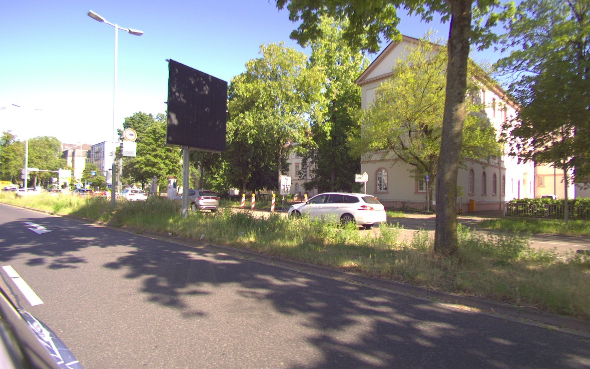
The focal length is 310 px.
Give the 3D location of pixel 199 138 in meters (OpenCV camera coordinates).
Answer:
(-3.23, -1.54, 10.86)

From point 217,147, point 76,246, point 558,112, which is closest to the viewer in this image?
point 76,246

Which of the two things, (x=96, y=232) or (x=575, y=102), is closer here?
(x=96, y=232)

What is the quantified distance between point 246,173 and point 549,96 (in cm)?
2617

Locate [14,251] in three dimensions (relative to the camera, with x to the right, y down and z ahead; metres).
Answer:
(-6.59, 1.58, 7.33)

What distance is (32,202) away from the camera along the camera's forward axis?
24031 mm

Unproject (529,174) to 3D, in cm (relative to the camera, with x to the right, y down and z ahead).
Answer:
(3253, -114, 4167)

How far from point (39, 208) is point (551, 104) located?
95.7 feet

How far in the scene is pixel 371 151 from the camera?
2442 cm

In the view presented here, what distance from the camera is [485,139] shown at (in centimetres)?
1913

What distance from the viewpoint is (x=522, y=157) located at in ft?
135

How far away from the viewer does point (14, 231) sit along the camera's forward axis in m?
10.7

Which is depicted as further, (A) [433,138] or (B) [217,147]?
(A) [433,138]

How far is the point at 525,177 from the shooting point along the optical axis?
40865 mm

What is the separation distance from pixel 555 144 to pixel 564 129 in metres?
0.70

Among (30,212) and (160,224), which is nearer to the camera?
(160,224)

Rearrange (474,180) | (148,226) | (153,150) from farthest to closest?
(153,150)
(474,180)
(148,226)

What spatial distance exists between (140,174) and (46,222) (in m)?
46.4

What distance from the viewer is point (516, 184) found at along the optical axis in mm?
38494

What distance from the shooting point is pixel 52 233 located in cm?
1011

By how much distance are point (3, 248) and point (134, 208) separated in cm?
475

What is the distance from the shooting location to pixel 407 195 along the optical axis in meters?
27.2

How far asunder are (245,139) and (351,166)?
1217 centimetres
